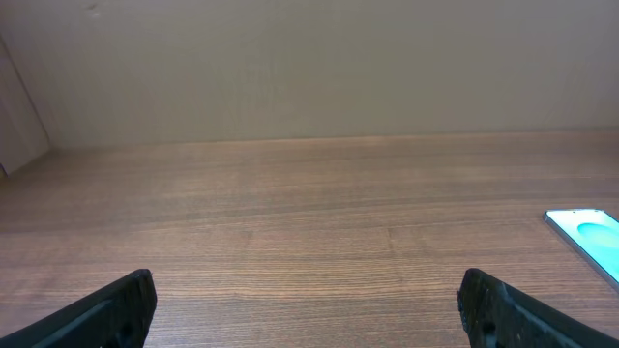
How far ahead of the fingertips is the phone at <587, 227>, measured along the gripper's pointing direction (millimetres)? Answer in JSON.
Answer: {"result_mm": 223}
How far is the phone at <587, 227> laterally from where the fingertips are (millimetres)? Answer in JSON. Use signs: + is right.
Answer: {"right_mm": 318}
